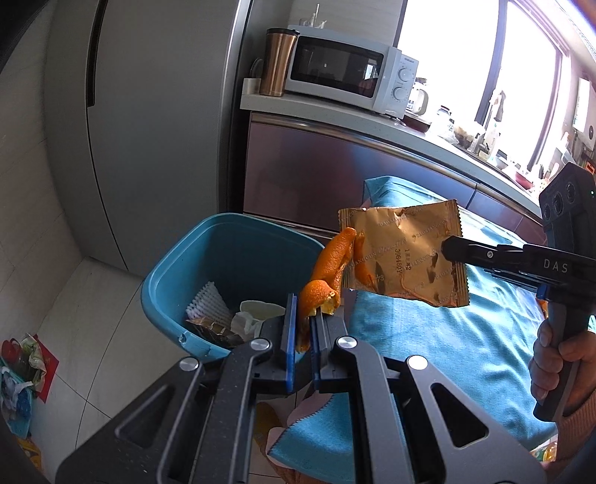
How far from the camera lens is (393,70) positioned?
1.682 feet

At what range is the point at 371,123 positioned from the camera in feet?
1.656

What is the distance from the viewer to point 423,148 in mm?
525

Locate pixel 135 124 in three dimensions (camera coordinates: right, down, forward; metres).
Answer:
(-0.445, -0.311, 0.437)

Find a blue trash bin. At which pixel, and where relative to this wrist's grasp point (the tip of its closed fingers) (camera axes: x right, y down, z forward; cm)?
(179,276), offset (-15.4, 1.0, 13.1)

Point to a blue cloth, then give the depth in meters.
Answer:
[428, 343], 0.155 meters

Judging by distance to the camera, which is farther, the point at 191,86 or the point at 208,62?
the point at 191,86

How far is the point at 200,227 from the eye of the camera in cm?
28.6

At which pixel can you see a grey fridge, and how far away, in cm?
(149, 112), 41.9 cm

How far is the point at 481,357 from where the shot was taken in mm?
145

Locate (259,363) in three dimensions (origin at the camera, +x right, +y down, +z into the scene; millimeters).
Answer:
(-15, 44, 72)

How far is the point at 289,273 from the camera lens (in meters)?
0.337

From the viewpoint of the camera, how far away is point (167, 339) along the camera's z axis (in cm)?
73.8

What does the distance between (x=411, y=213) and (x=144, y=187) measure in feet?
2.294

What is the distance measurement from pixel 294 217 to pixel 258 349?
0.643 m

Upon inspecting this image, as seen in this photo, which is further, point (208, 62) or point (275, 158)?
point (275, 158)

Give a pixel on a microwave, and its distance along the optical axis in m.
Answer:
(346, 71), 0.562 m

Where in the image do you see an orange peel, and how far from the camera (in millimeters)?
[330,266], 141 millimeters

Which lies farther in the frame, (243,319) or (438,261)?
(243,319)

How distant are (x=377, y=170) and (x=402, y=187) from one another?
21.3 centimetres

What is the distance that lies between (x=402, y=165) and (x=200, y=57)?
57.7 centimetres

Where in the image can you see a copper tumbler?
(278, 61)

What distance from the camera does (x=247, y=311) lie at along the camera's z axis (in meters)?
0.347
